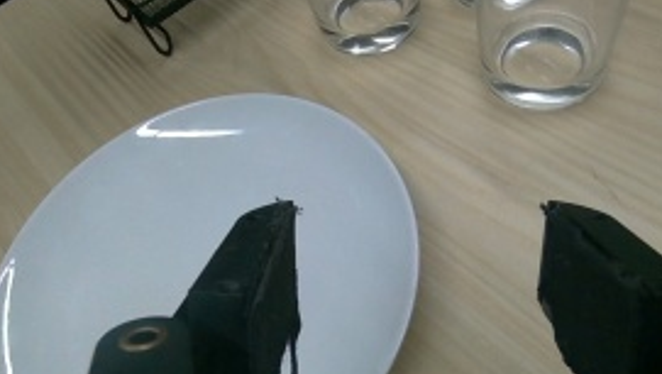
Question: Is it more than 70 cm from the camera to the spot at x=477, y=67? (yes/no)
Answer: No

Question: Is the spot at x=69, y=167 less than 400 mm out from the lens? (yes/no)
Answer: Yes

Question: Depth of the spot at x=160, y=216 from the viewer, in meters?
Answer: 0.281

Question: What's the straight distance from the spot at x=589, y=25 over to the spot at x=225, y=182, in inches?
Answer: 7.4

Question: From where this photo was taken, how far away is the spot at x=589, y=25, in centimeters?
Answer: 21.8

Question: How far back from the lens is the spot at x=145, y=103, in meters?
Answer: 0.346

